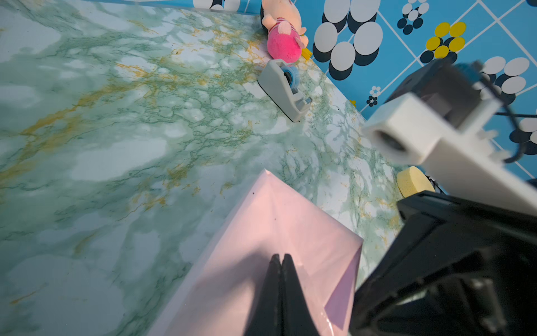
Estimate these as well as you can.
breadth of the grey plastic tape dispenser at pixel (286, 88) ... 6.6cm.
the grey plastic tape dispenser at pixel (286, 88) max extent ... 11.4cm.
